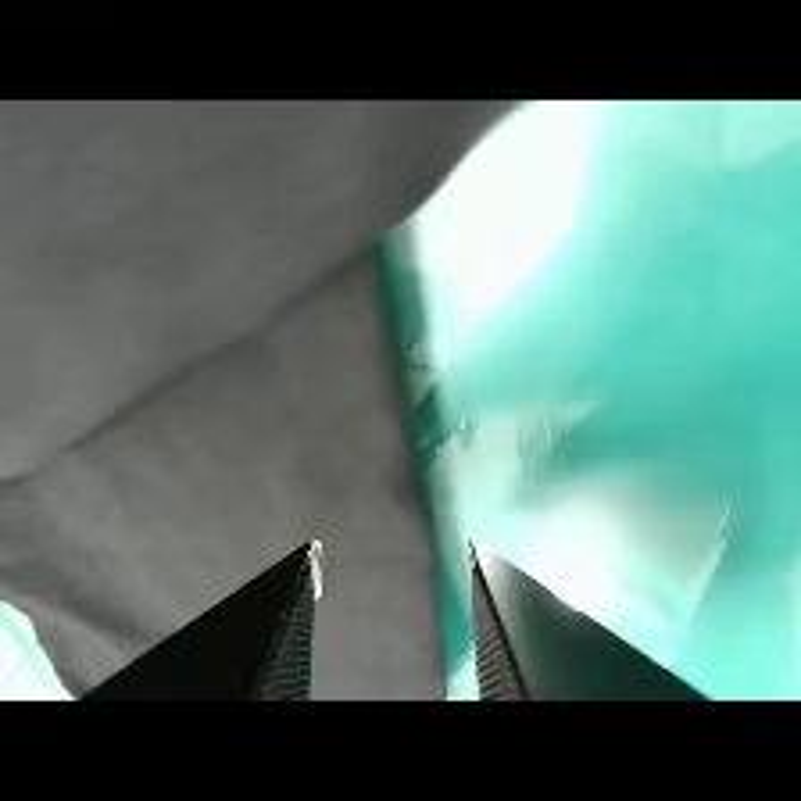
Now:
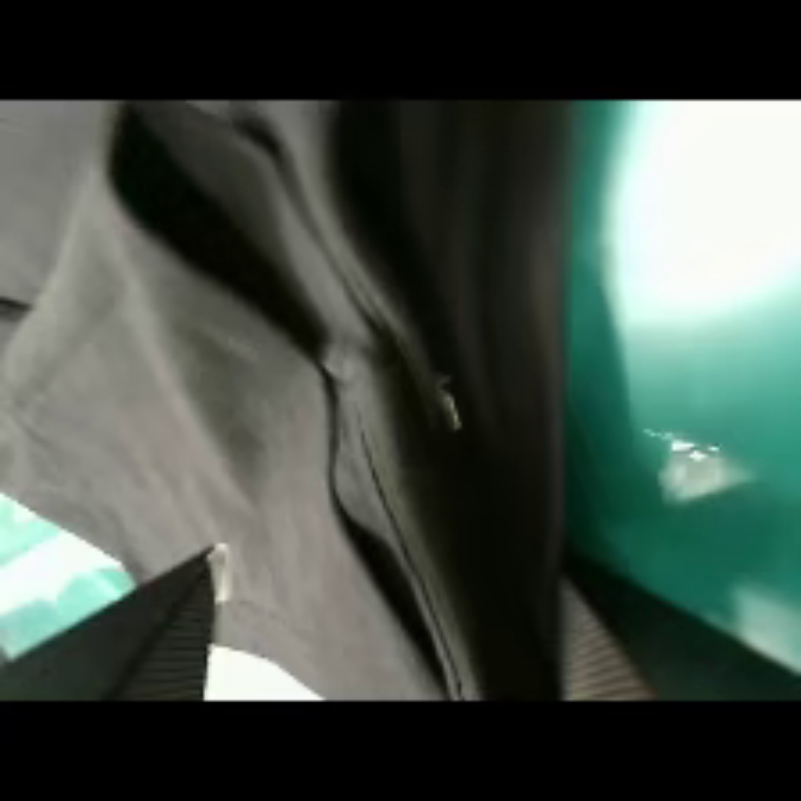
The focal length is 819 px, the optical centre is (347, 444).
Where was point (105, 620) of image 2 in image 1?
on the gripper
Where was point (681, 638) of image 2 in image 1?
on the gripper
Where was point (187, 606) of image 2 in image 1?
on the gripper
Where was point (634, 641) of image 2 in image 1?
on the gripper
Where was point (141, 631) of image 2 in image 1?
on the gripper
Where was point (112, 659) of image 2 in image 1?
on the gripper
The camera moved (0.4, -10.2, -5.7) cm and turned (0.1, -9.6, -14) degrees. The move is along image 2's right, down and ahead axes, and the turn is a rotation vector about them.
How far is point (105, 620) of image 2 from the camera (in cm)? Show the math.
Same point in image 1: it moves with the camera, so can't triangulate
Depth ≈ 12.4 cm
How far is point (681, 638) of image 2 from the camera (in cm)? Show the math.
Same point in image 1: it moves with the camera, so can't triangulate
Depth ≈ 12.3 cm
